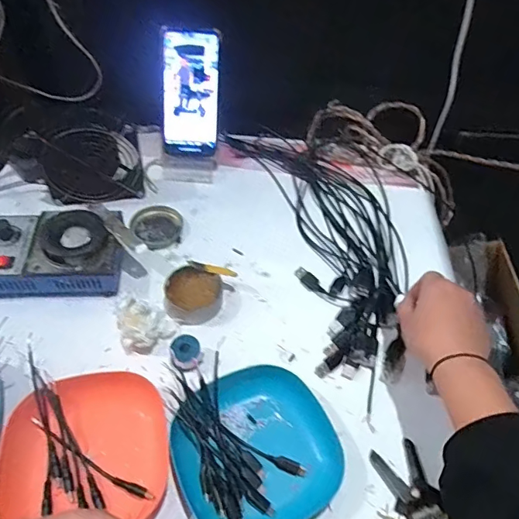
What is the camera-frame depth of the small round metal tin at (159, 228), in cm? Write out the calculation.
Edges: (129, 227), (183, 227)
True size across the line of sight ≈ 7.0 cm
Size in the image = 183 − 129 = 54 px
Focal length ≈ 470 px
Depth = focal length × true size ÷ size in the image = 470 × 7.0 ÷ 54 = 60.9 cm
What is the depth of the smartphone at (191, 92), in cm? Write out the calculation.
Edges: (191, 30), (187, 156)
True size across the line of sight ≈ 17.2 cm
Size in the image = √((191 − 187)² + (156 − 30)²) = 126 px
Depth = focal length × true size ÷ size in the image = 470 × 17.2 ÷ 126 = 64.2 cm
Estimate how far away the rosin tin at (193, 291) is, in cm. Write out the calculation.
Edges: (191, 265), (191, 325)
True size across the line of sight ≈ 6.8 cm
Size in the image = 325 − 265 = 60 px
Depth = focal length × true size ÷ size in the image = 470 × 6.8 ÷ 60 = 53.3 cm
